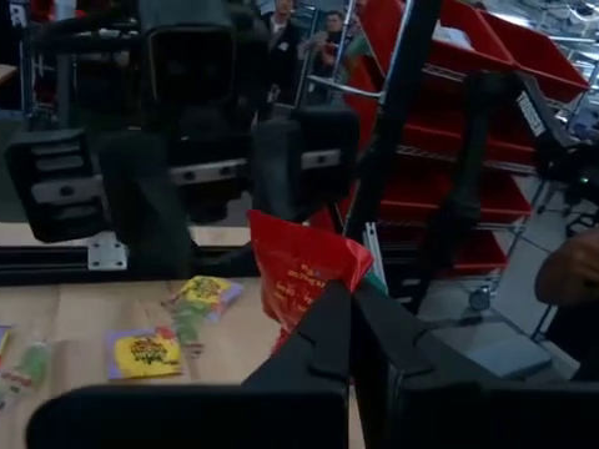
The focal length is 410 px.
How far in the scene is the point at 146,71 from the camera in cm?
20.1

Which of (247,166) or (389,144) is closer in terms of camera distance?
(247,166)

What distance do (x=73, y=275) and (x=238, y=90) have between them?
455 millimetres

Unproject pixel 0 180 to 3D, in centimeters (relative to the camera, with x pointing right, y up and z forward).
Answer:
(-189.6, 28.1, 256.0)

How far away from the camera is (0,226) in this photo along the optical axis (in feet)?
2.075

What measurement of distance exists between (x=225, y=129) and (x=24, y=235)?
21.69 inches

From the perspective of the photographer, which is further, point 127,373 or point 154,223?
point 127,373

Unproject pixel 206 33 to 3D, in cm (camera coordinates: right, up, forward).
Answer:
(-4.6, 9.5, 20.2)

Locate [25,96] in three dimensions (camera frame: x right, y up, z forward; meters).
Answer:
(-2.235, 1.044, 3.299)

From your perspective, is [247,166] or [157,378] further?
[157,378]

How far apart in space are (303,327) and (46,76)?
3.965 m

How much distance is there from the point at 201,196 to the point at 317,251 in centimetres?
14.1

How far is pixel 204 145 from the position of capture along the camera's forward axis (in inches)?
8.90

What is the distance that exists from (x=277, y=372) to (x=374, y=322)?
2.5 cm

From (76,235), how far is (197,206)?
2.61 inches

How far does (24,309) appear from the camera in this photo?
49.0 cm

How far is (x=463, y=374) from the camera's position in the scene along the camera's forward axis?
5.8 centimetres

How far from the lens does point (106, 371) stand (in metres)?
0.433

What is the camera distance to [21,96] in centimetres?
336.2

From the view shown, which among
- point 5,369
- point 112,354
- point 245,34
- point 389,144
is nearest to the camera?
point 245,34

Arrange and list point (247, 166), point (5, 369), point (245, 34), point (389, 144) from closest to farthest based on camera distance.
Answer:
point (245, 34), point (247, 166), point (5, 369), point (389, 144)

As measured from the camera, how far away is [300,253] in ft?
0.387

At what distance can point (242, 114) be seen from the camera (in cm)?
23.4
